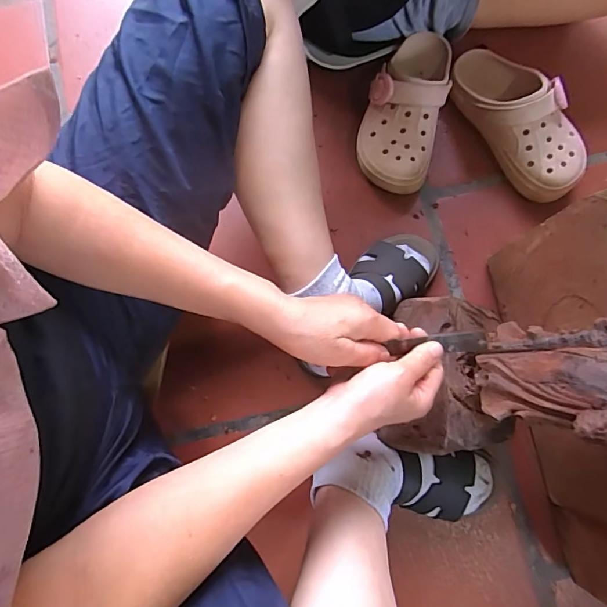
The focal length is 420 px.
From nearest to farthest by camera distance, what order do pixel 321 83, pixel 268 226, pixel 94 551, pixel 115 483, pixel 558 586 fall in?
pixel 94 551 < pixel 115 483 < pixel 268 226 < pixel 558 586 < pixel 321 83

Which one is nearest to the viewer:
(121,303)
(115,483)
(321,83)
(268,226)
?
(115,483)

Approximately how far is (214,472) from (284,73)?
35.0cm

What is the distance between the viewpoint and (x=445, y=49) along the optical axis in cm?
62.4

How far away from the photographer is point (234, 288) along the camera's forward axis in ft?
1.090

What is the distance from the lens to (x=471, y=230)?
2.014 feet

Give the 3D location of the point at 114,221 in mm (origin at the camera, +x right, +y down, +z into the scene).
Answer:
(-138, -59, 308)

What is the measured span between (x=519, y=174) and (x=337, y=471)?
1.542 ft

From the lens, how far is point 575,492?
0.480m

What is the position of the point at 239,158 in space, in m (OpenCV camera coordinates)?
(-0.064, -0.145, 0.424)

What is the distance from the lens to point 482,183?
62.7 cm

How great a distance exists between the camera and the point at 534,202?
59.8cm

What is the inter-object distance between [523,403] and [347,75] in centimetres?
52.5

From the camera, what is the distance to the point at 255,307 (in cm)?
33.4

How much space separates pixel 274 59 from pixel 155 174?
5.99 inches

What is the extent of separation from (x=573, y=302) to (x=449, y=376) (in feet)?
0.501

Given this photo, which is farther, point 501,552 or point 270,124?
point 501,552

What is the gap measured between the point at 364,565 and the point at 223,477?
0.148 meters

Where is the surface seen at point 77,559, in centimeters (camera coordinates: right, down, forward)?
(-14.0, 15.8, 26.2)

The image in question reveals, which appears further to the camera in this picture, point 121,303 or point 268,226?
point 268,226

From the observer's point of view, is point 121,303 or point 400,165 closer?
point 121,303

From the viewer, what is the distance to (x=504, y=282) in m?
0.551

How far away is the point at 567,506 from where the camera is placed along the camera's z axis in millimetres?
501
